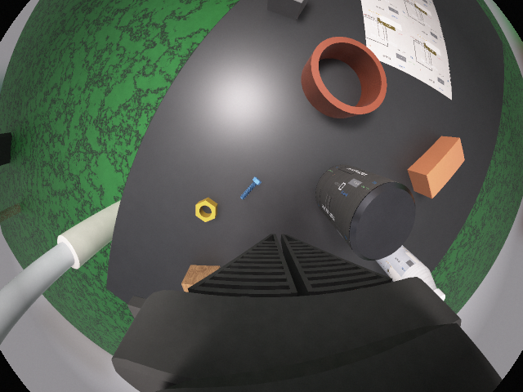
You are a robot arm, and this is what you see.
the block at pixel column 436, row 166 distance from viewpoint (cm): 18.1
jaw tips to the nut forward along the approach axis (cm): 12.1
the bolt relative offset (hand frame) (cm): 2.0 to the left; 0.6 up; 11.9 forward
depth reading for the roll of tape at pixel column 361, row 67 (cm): 17.2
